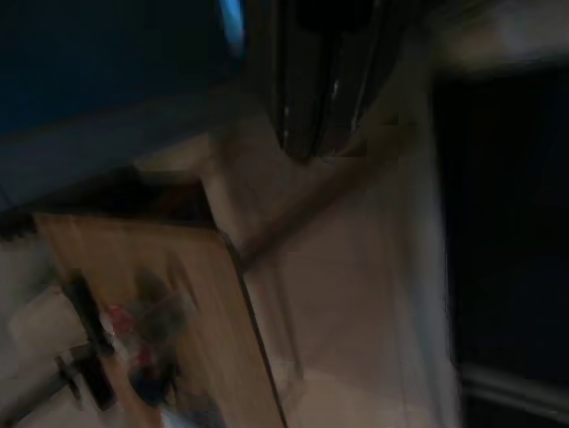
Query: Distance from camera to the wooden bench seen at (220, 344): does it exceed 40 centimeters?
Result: yep
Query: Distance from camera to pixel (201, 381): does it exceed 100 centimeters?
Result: nope
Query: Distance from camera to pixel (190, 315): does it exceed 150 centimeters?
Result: nope
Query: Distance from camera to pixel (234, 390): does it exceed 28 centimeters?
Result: yep
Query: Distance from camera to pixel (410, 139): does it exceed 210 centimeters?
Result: nope
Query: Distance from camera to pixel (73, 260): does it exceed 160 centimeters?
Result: nope
